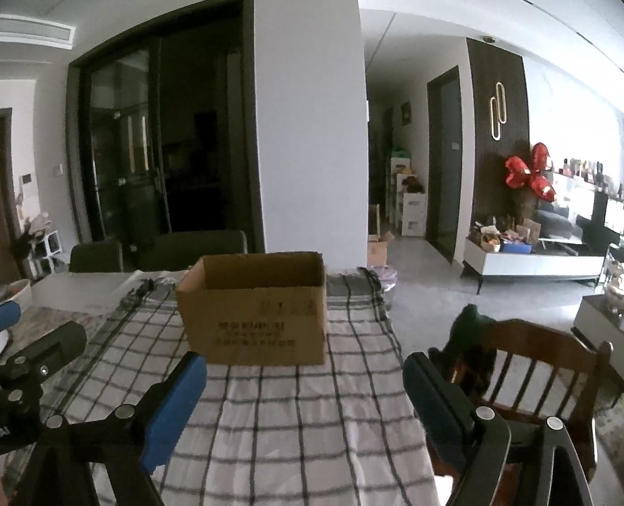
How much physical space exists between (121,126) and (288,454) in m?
2.159

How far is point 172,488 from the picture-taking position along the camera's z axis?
21.4 centimetres

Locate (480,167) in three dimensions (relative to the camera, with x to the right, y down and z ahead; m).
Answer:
(1.529, -0.808, 2.119)

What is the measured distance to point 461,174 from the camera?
2.439 meters

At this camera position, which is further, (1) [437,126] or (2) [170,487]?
(1) [437,126]

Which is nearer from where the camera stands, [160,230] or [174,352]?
[174,352]

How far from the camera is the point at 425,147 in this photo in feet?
11.024

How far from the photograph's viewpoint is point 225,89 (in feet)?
5.004

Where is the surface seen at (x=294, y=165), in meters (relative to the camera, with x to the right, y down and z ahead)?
(-0.096, -0.484, 1.491)

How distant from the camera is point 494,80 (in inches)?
70.18

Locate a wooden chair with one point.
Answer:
(536, 371)

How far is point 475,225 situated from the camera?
7.384 ft

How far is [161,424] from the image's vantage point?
0.068m

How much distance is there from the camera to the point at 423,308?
195.1 cm

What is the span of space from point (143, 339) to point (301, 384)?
36.9cm

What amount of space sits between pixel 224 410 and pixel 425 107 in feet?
12.787

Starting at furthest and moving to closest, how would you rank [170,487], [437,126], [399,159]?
[399,159] → [437,126] → [170,487]

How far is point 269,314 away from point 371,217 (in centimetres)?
177.2
